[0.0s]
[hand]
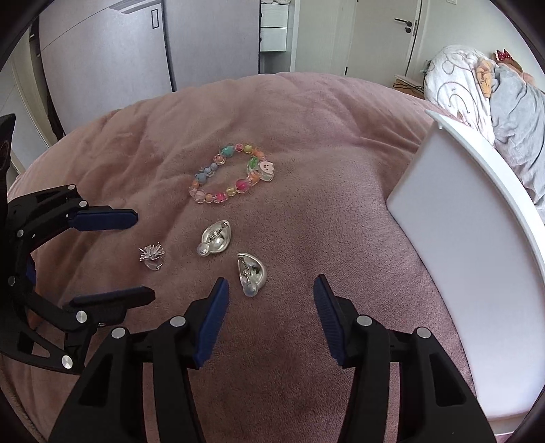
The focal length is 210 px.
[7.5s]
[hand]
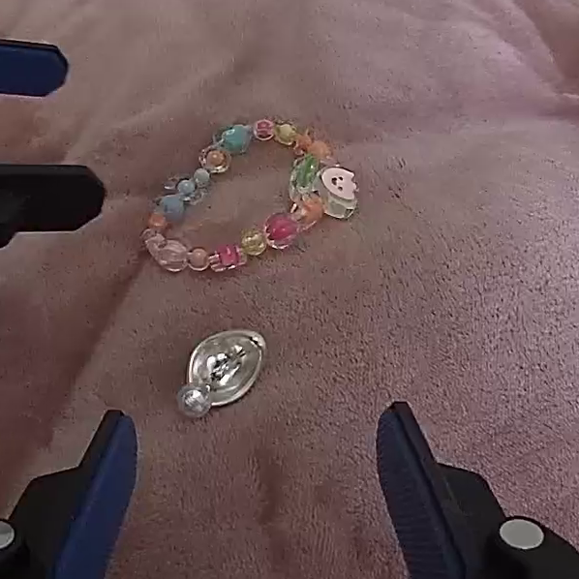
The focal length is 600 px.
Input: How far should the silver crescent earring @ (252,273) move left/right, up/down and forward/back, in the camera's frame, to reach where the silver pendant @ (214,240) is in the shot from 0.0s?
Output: left: 1.1 inches, then up: 0.8 inches, then forward: 0.4 inches
